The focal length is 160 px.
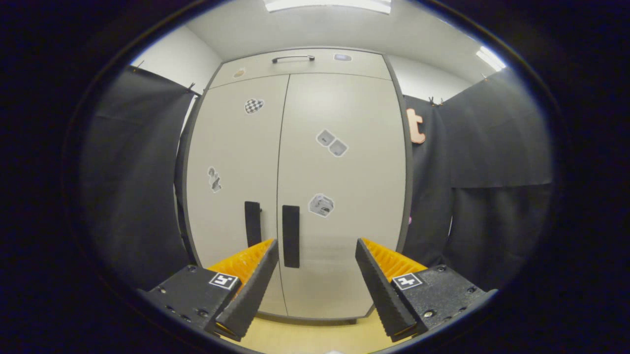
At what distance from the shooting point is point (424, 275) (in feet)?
0.206

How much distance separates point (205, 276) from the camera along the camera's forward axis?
0.061 m

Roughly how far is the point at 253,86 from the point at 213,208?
13.66 inches

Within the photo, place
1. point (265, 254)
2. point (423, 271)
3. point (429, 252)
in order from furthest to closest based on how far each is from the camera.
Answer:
1. point (429, 252)
2. point (265, 254)
3. point (423, 271)

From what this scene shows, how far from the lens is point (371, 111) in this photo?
0.945ft

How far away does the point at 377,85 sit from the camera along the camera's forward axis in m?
0.292

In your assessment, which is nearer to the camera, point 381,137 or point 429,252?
point 381,137

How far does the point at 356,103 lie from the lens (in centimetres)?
29.1

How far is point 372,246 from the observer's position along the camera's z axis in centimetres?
13.0

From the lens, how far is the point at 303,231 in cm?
29.0

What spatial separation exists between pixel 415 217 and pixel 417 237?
170 millimetres

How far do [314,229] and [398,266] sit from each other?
0.703 ft

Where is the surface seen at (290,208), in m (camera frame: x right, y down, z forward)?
(-0.044, 0.055, 0.269)

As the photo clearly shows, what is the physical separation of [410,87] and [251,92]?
1.252m

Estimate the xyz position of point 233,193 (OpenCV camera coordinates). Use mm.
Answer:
(-171, 31, 295)

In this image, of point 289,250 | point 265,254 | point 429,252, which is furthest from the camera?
point 429,252

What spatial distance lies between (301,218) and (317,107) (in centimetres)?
25.4

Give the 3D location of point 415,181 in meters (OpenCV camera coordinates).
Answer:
(0.618, 0.006, 0.837)

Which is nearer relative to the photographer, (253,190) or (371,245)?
(371,245)

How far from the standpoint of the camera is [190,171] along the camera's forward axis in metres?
0.292

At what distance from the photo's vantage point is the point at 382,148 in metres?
0.284

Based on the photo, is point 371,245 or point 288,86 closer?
point 371,245

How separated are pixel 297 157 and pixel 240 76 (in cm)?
33.4
